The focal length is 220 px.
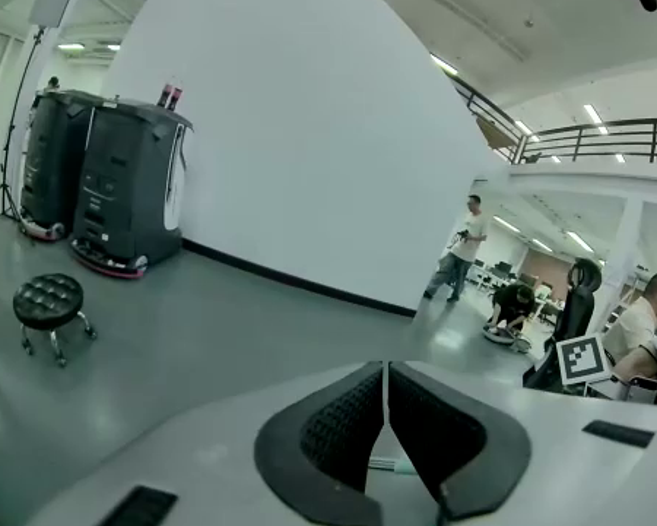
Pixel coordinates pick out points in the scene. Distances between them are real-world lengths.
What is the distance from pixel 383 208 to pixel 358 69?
120.9 centimetres

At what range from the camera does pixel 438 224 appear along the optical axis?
186.7 cm

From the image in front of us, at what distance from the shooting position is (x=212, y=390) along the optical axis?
864mm

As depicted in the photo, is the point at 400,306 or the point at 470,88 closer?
the point at 400,306

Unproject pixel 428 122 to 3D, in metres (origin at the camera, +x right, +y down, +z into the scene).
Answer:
(0.817, -1.239, 1.569)

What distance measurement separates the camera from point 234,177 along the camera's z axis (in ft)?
5.73

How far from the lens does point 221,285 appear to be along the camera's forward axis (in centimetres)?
164.8

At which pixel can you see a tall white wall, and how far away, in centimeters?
(305,132), 163.2 centimeters

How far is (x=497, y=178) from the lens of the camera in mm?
3065

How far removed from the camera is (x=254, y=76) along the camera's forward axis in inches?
58.15

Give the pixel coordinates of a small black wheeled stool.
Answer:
[50, 307]

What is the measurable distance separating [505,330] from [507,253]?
445.5 centimetres

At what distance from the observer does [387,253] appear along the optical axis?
6.415ft

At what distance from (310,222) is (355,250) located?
1.514 feet

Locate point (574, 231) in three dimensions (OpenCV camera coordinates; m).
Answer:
(5.004, -0.631, 2.783)

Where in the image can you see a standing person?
[465, 249]

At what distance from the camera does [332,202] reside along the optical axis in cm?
181.3

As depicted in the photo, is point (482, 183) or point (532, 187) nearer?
point (532, 187)

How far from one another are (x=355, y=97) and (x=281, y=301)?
173.8 centimetres

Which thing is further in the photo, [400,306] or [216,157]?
[400,306]
